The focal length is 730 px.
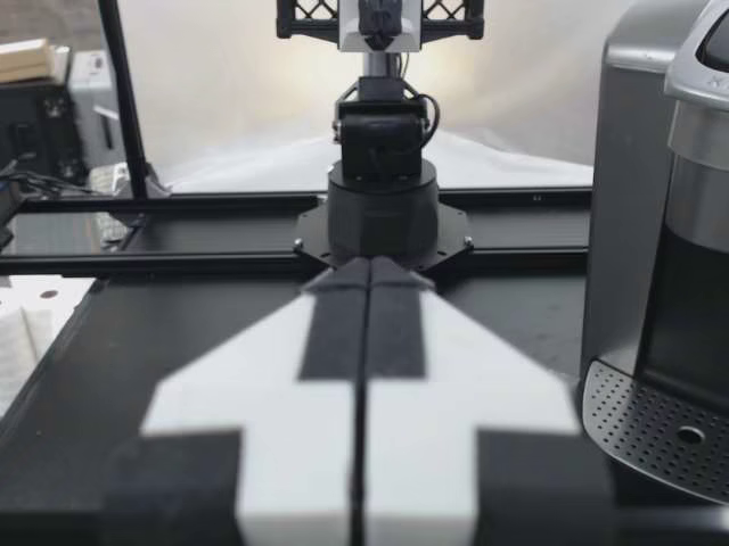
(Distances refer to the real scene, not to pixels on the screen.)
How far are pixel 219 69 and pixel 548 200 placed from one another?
1.579 ft

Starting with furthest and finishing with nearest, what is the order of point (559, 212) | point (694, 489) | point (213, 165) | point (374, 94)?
1. point (213, 165)
2. point (559, 212)
3. point (374, 94)
4. point (694, 489)

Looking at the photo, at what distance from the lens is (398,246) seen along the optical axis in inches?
30.17

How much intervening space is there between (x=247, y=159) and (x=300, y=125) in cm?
9.5

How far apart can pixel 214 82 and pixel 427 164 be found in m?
0.38

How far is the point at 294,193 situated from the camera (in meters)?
0.96

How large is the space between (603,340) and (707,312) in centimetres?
9.1

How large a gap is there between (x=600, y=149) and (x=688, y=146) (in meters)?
0.12

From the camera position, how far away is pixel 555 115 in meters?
1.07

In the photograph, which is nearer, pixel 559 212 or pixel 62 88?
pixel 559 212

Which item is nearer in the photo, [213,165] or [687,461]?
[687,461]

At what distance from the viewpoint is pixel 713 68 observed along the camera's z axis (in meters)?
0.39

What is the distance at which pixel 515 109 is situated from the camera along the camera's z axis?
3.581 feet

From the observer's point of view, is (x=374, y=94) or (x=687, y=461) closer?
(x=687, y=461)

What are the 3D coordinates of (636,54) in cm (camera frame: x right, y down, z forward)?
(18.0, -15.0, 47.3)

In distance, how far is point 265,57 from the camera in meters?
1.02

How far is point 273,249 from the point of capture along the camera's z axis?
818 mm

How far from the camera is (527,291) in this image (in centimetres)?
75.9

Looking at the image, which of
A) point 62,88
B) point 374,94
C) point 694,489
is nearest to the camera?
point 694,489

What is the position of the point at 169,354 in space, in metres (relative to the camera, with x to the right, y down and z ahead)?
(-0.179, 0.066, 0.676)

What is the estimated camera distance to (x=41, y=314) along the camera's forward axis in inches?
29.10

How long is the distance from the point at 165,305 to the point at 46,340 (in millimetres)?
119

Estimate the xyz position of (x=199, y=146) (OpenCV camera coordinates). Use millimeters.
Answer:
(-231, -198, 1041)
